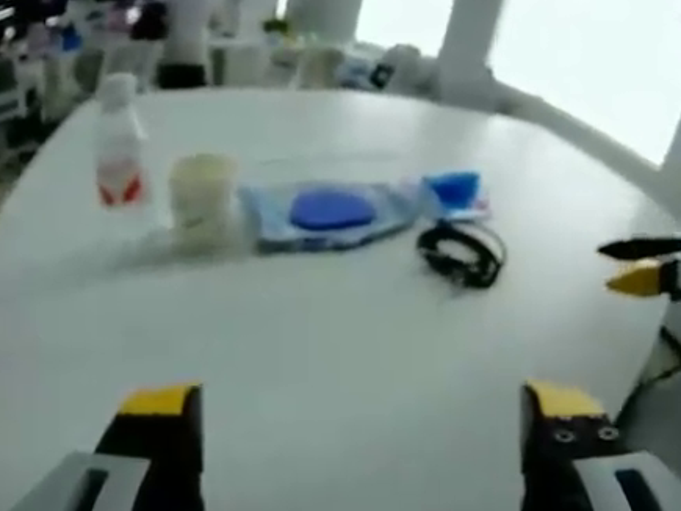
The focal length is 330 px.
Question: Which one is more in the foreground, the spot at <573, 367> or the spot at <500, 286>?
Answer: spot at <573, 367>

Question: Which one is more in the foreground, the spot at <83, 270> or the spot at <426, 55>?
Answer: spot at <83, 270>

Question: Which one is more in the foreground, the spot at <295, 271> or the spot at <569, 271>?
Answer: spot at <295, 271>

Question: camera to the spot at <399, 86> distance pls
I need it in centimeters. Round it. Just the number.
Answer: 219

